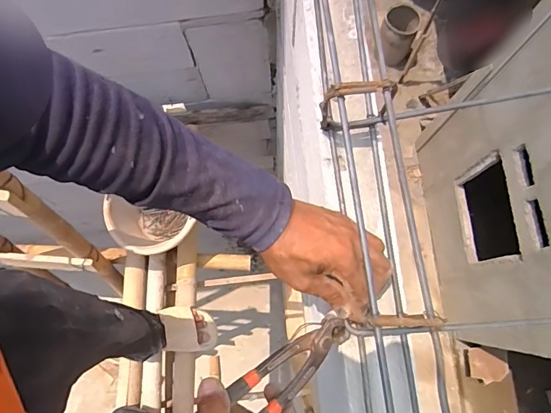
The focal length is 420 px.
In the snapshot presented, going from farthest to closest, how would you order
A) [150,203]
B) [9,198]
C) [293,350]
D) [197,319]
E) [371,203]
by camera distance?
[197,319] > [9,198] > [371,203] > [293,350] > [150,203]

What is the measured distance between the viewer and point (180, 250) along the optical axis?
1.33 meters

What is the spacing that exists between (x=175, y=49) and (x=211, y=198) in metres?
0.85

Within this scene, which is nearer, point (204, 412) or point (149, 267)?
point (204, 412)

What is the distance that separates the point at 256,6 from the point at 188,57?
25.7 centimetres

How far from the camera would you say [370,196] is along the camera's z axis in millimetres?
469

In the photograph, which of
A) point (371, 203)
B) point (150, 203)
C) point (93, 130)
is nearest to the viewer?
point (93, 130)

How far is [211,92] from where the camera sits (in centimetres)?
129.5

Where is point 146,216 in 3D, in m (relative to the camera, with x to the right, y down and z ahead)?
(-0.403, 0.031, 1.318)

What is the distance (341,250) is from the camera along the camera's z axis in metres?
0.37

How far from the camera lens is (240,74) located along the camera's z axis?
48.35 inches

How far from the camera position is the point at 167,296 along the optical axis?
1.35 m

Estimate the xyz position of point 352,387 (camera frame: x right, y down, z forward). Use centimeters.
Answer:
(8.0, 18.7, 43.4)

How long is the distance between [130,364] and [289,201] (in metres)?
1.01

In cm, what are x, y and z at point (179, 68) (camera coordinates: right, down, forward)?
(-26.5, -38.0, 116.2)

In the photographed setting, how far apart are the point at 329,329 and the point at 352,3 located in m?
0.39

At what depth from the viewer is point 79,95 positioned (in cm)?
28.1

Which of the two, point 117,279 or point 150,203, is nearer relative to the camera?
point 150,203

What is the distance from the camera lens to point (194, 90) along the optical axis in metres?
1.27

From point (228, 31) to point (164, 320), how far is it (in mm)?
801

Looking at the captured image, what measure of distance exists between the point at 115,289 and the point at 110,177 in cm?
113.3

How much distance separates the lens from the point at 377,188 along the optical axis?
0.47 m

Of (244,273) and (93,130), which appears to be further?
(244,273)
